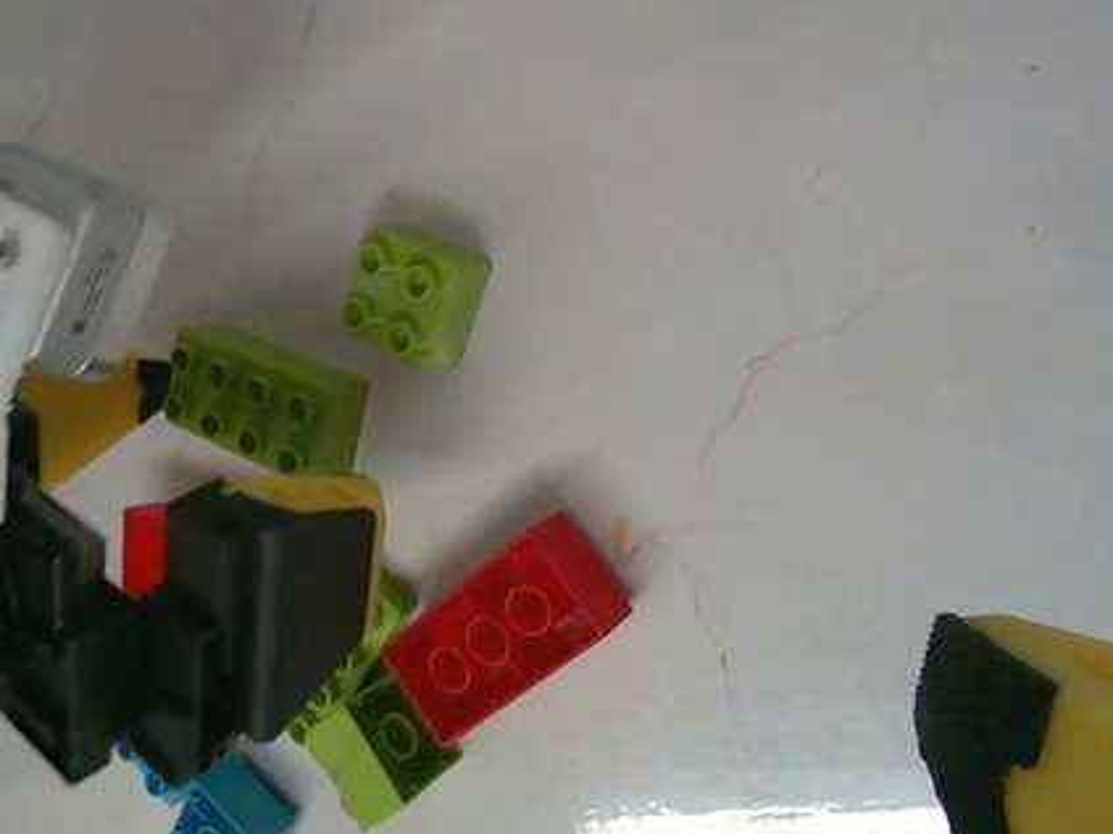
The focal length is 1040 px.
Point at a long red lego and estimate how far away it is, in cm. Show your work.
Pixel: (506, 624)
Edges: (467, 577), (544, 680)
Span in pixels = √((544 - 467)² + (680 - 577)²) = 129 px
True span ≈ 3.2 cm
Depth = focal length · true span / span in pixels = 1040 · 3.2 / 129 = 25.8 cm
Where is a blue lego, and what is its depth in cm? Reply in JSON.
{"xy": [227, 832], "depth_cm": 33.1}
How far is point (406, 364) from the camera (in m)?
0.304
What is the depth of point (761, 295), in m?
0.246
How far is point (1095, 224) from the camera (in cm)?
20.8
